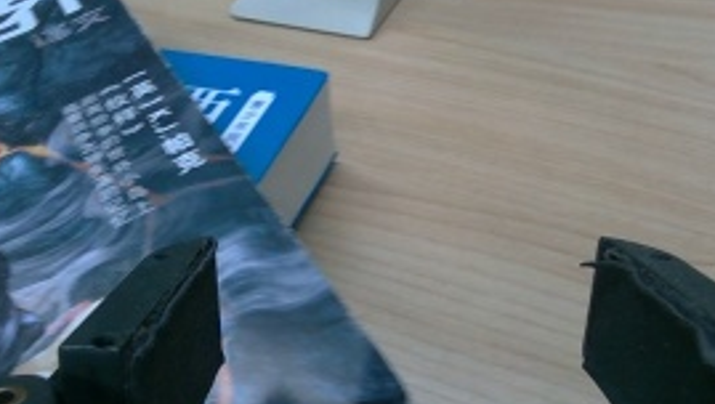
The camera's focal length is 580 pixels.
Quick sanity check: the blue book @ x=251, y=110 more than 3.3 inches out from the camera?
yes

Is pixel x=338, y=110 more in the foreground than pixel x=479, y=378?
no

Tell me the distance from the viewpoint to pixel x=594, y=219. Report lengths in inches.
7.6 inches, roughly.

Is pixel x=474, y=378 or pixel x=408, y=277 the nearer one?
Pixel x=474, y=378 is the nearer one.

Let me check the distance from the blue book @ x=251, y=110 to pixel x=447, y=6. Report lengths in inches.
Best guess: 5.7 inches.

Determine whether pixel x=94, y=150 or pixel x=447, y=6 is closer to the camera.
Closer: pixel x=94, y=150

